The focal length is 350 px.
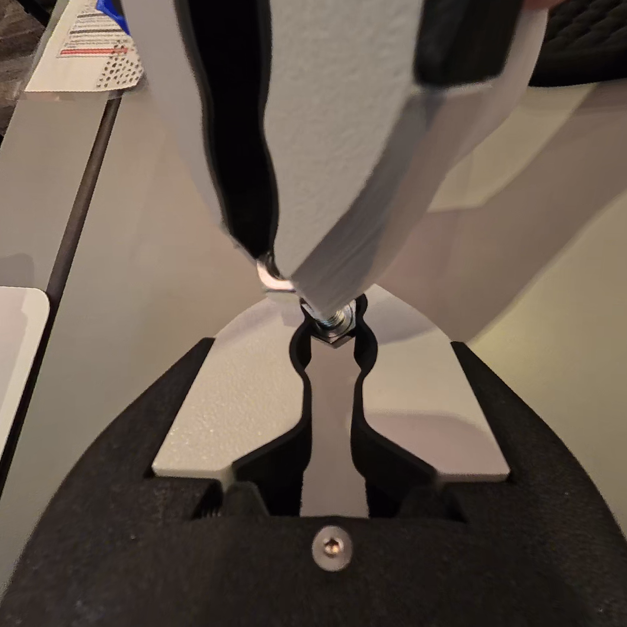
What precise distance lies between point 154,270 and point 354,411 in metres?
0.31

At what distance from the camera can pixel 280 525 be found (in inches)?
2.09

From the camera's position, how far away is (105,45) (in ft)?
1.47

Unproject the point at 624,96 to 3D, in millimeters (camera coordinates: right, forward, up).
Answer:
(227, 231, 158)

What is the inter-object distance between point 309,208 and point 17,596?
6.7 centimetres

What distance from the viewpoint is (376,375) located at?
8.4 centimetres

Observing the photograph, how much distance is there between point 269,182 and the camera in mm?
79

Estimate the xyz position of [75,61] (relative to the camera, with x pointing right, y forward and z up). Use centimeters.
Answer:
(-29.8, 45.8, 32.3)

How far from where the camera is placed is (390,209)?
4.8 cm

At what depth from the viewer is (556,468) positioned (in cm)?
6.2

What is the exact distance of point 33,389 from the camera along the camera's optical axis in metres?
0.34

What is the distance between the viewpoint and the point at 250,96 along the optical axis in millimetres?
66

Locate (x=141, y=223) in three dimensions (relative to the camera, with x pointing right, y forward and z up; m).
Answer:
(-0.165, 0.353, 0.089)

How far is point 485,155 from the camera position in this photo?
0.837ft

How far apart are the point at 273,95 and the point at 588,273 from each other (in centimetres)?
25.1
